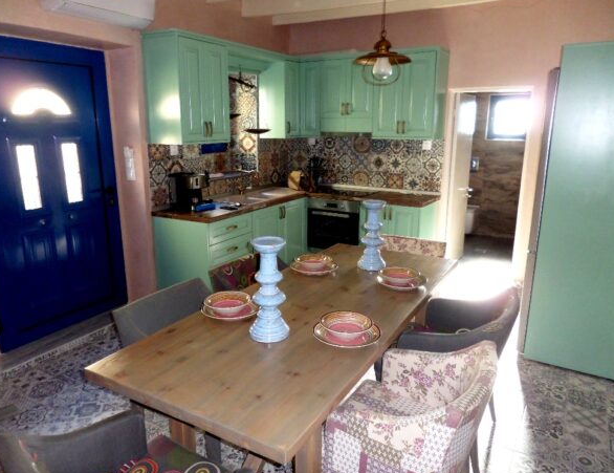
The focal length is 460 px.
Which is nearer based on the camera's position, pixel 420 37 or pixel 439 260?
pixel 439 260

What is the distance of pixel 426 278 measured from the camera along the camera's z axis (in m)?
2.65

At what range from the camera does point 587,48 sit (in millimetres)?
2749

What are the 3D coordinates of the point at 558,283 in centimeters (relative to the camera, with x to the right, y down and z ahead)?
(166, 31, 308)

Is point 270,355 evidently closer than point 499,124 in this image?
Yes

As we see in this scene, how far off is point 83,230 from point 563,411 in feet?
11.8

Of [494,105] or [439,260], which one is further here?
[494,105]

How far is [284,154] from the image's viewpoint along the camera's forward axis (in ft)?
18.4

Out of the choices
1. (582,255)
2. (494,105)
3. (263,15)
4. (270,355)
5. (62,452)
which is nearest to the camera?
(62,452)

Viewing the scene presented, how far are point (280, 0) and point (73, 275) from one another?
3.05 meters

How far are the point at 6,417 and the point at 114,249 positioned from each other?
1636mm

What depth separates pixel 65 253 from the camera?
362cm

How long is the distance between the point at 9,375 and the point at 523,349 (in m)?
3.54

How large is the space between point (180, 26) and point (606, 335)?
156 inches

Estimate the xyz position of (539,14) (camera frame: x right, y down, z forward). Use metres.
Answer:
(2.11, -2.02, 4.24)

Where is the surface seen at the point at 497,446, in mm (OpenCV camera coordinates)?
(995, 1096, 2440)

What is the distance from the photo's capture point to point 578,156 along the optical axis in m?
2.87

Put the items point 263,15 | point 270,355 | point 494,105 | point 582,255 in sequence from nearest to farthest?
point 270,355
point 582,255
point 263,15
point 494,105

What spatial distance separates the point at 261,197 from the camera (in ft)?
15.7

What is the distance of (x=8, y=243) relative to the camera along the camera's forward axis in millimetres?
3213

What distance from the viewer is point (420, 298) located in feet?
7.74

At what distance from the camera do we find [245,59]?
4.46 m

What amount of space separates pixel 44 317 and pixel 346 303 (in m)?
2.54
